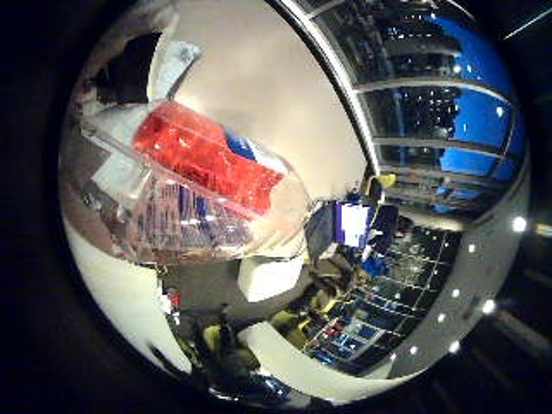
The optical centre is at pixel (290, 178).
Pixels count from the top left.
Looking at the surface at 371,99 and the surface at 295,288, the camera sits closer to the surface at 295,288.
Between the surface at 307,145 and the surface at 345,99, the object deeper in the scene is the surface at 345,99.
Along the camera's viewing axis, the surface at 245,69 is 0.35 m out.
